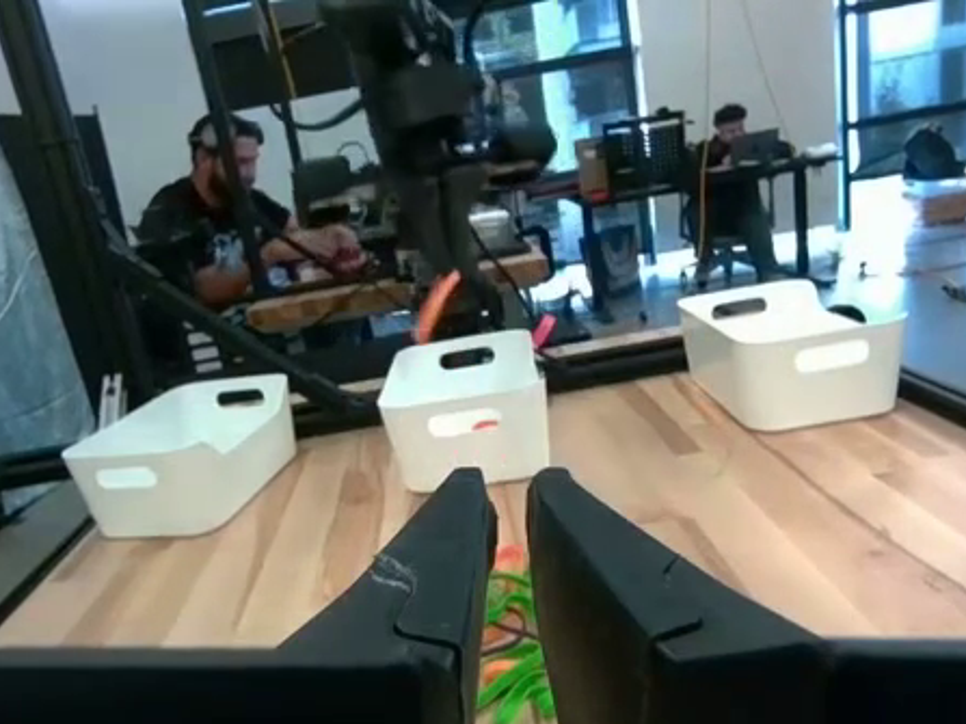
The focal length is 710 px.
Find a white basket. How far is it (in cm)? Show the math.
Location: (173, 467)
Endpoints: (90, 511), (290, 412)
Size in the image = sqrt((290 - 90)^2 + (511 - 412)^2) = 223 px
Physical size: about 19.6 cm
Depth = focal length * physical size / size in the image = 710 * 19.6 / 223 = 62.4 cm
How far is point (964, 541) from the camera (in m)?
0.400
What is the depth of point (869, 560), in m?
0.398
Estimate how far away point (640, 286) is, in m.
3.757
